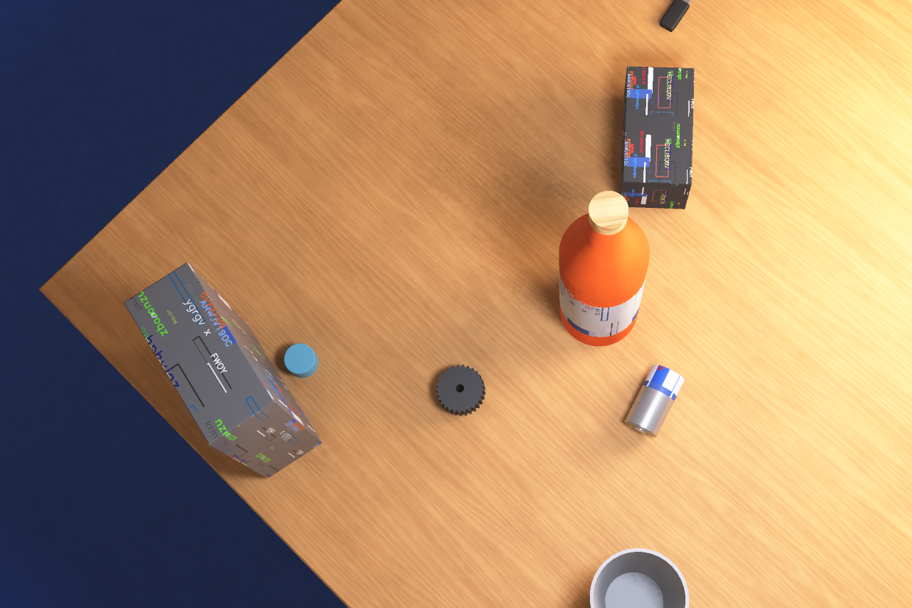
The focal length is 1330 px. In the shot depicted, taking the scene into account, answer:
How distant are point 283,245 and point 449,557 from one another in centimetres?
35.2

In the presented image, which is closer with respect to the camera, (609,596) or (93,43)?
(609,596)

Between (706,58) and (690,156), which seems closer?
(690,156)

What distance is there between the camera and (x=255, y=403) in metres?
1.070

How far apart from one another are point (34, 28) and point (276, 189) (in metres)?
1.143

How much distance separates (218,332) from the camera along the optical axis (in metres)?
1.087

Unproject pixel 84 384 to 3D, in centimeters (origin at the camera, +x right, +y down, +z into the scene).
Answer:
(-59.4, 12.8, 212.2)

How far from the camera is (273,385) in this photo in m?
1.163

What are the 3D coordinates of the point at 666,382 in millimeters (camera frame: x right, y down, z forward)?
(196, 73, 1237)

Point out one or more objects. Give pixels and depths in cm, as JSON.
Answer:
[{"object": "gear", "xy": [457, 382], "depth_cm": 126.6}, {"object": "cylinder", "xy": [301, 360], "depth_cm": 128.3}]

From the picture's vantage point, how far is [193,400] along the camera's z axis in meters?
1.075

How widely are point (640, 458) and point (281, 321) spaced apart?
375 mm

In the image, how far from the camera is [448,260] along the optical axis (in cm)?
131.8

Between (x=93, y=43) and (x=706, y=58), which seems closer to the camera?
(x=706, y=58)

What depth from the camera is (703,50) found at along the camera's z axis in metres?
1.353

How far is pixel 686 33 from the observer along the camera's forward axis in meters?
1.359

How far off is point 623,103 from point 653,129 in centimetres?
8.7

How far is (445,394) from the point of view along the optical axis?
1.264 metres
